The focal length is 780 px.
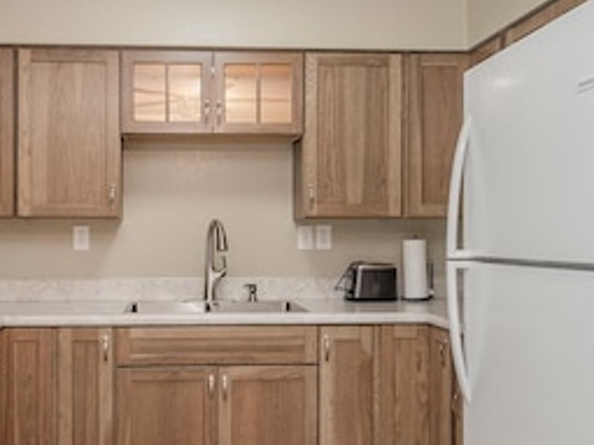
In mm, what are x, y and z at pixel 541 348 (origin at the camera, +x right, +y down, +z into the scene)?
(554, 293, 1854)

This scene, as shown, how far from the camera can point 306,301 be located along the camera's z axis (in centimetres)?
371

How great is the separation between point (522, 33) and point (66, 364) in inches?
87.3

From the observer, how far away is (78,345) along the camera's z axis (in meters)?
3.02

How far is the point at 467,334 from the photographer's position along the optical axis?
2.32 metres

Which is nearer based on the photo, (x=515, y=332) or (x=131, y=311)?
(x=515, y=332)

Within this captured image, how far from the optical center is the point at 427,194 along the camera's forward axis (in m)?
3.62

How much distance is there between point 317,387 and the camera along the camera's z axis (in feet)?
10.4

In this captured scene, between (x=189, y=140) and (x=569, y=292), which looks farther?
(x=189, y=140)

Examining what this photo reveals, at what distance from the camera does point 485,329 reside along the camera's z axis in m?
2.17

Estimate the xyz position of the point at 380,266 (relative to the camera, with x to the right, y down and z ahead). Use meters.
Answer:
(0.37, 0.21, 3.65)

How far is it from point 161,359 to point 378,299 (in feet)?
3.56

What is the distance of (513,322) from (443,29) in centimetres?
203

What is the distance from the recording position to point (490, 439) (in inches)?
85.0

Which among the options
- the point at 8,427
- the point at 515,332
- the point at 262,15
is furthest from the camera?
the point at 262,15

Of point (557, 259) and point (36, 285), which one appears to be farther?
point (36, 285)

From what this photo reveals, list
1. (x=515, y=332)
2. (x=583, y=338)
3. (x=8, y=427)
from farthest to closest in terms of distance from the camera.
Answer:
(x=8, y=427) → (x=515, y=332) → (x=583, y=338)

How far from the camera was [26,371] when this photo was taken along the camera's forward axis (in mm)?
2967

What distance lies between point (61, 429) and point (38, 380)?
218mm

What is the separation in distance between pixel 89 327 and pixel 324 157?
128 centimetres

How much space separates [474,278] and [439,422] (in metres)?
1.16

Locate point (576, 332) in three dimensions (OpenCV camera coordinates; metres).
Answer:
(0.58, 0.23, 1.70)

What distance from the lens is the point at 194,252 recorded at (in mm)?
3695
